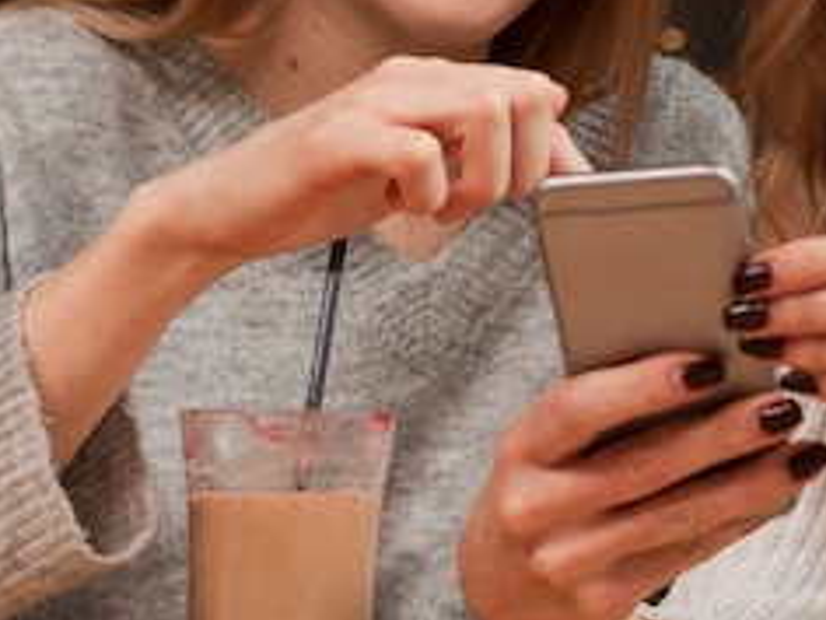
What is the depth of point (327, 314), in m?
2.17
